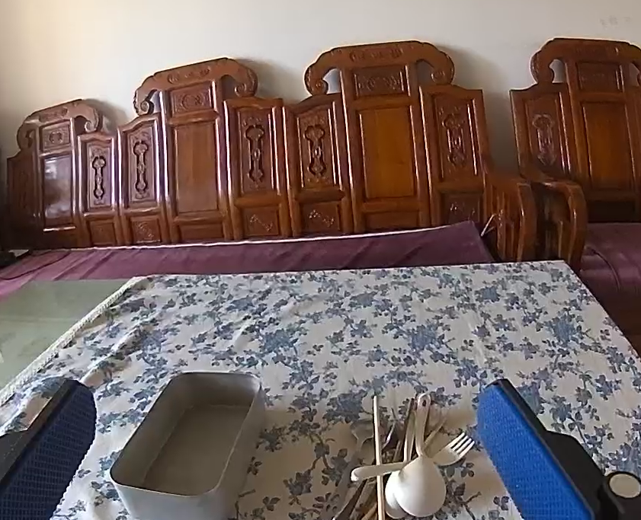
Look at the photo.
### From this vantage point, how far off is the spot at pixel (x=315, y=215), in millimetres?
1645

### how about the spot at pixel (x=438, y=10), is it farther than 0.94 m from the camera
Yes

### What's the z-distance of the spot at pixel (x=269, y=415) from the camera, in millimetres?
569

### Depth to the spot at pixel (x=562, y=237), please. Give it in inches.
42

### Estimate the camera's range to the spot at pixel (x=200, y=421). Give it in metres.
0.56

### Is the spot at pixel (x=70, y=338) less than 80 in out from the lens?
Yes

